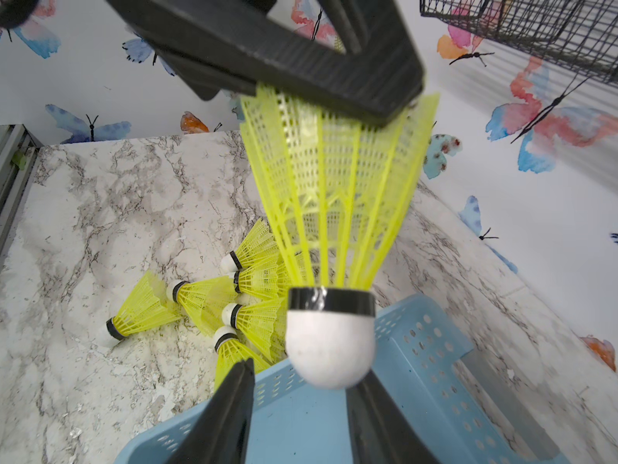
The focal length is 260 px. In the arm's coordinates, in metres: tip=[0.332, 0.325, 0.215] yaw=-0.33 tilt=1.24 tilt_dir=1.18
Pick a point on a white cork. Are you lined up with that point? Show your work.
White cork: pixel (330, 345)
Going straight down, the gripper lands at: (294, 378)
Error right in the picture ≈ 0.003 m
Error up in the picture ≈ -0.003 m
Picture right, in the arm's axes = (cos(yaw), sin(yaw)) = (cos(-0.33), sin(-0.33)) = (0.946, -0.324)
Picture up, in the arm's axes = (-sin(yaw), cos(yaw)) = (0.324, 0.946)
Move = error right * picture right + error up * picture up = 0.003 * (0.946, -0.324) + (-0.003) * (0.324, 0.946) = (0.002, -0.004) m
Target = tip + move = (0.332, 0.325) + (0.002, -0.004) = (0.334, 0.321) m
Distance to move = sqrt(0.002^2 + (-0.004)^2) = 0.004 m
Lined up (within 0.02 m)? 0.004 < 0.02, so yes
